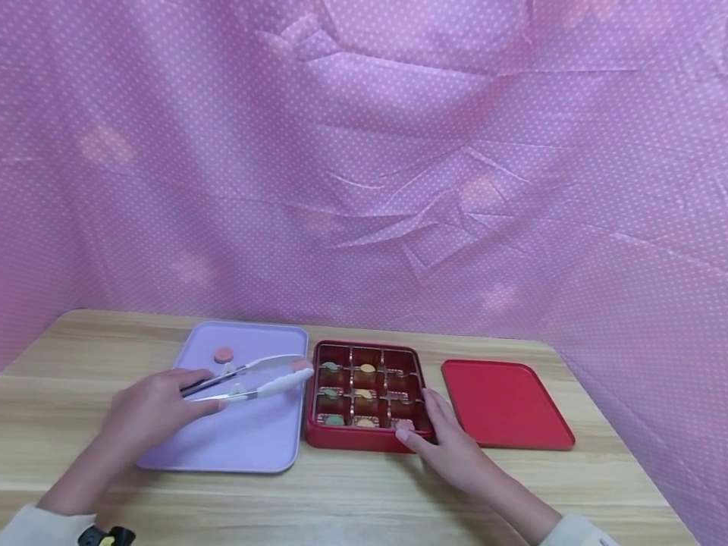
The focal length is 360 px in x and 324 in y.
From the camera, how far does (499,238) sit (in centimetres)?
68.9

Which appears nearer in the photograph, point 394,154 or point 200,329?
point 394,154

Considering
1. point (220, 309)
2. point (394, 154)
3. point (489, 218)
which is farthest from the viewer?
point (220, 309)

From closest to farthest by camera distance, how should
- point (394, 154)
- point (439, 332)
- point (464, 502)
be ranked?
point (464, 502) < point (394, 154) < point (439, 332)

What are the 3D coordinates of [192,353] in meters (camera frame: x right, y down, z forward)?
(-0.303, 0.157, 0.632)

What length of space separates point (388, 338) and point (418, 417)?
218mm

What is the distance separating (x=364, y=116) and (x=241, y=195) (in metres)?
0.240

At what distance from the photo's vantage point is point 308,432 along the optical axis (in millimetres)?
522

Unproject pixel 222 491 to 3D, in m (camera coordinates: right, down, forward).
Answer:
(-0.179, 0.304, 0.451)

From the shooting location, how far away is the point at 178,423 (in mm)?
398

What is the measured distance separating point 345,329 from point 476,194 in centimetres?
38.8

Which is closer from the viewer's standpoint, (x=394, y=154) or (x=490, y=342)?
(x=394, y=154)

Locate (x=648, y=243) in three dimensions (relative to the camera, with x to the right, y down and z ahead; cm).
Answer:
(46.6, -5.3, 61.5)

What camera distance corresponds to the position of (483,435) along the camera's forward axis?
57.6 centimetres

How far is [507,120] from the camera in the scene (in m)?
0.586

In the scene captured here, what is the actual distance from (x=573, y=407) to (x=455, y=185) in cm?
48.0

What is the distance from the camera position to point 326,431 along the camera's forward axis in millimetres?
510

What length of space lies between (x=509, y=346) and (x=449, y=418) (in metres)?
0.339

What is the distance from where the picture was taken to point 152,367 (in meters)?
0.595

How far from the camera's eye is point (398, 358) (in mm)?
692

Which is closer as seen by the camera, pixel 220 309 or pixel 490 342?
pixel 220 309

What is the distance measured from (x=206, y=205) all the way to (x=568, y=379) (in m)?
0.749

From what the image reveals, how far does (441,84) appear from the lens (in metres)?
0.516
